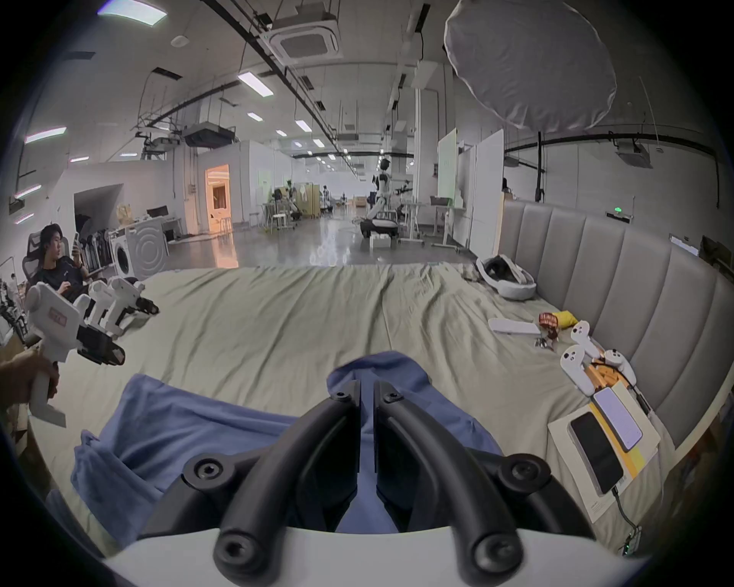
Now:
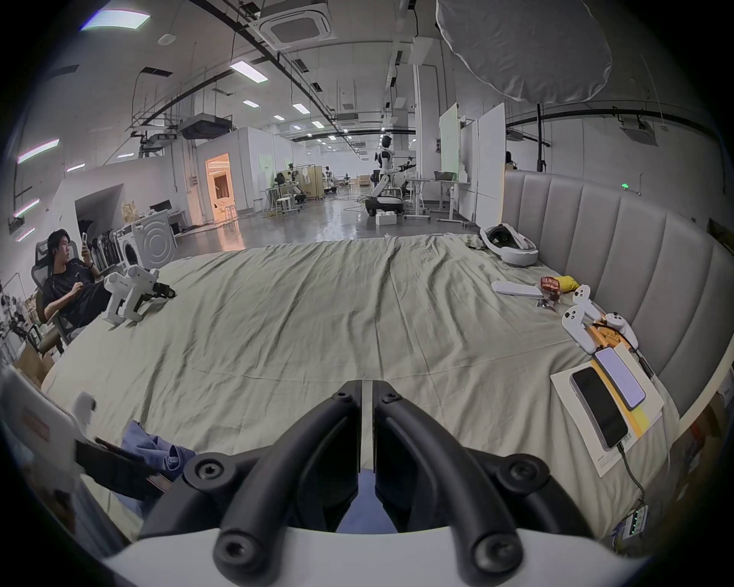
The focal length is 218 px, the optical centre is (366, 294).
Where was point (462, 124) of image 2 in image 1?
[460, 149]
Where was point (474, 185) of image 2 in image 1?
[469, 211]
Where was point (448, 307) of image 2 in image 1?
[442, 349]
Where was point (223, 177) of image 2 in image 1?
[221, 187]
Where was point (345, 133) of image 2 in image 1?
[345, 153]
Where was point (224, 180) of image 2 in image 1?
[223, 191]
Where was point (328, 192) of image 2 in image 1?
[324, 211]
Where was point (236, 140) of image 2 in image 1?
[237, 152]
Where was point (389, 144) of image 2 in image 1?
[387, 166]
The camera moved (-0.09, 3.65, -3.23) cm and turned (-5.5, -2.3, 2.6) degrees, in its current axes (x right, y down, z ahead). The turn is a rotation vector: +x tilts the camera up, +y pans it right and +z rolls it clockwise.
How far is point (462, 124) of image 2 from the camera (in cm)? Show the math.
Match in image 1: (460, 149)
Lens distortion: too large to triangulate
Depth ≈ 291.7 cm
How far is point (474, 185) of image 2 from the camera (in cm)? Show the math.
Match in image 1: (469, 211)
Lens distortion: too large to triangulate
Depth ≈ 292.0 cm
